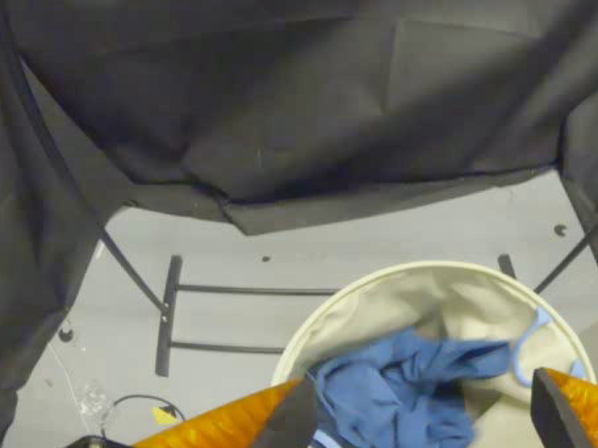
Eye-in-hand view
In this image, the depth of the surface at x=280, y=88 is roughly ninety-three centimetres.
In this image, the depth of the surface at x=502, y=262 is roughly one hundred twelve centimetres.
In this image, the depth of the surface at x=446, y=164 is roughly one hundred twelve centimetres.
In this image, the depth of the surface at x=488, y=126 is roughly one hundred one centimetres.
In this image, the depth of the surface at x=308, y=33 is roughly eighty-two centimetres.
